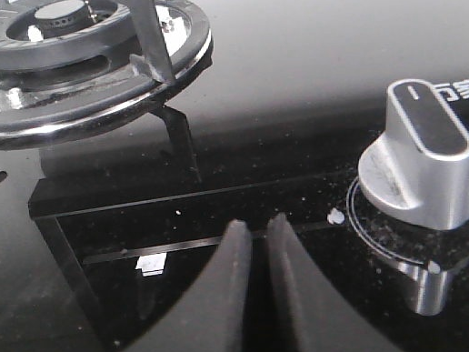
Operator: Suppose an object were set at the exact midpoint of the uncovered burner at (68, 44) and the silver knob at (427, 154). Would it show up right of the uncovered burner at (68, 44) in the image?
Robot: yes
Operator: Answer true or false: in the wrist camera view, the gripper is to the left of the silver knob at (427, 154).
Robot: true
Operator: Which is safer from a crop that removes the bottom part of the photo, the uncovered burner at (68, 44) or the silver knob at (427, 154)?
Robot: the uncovered burner
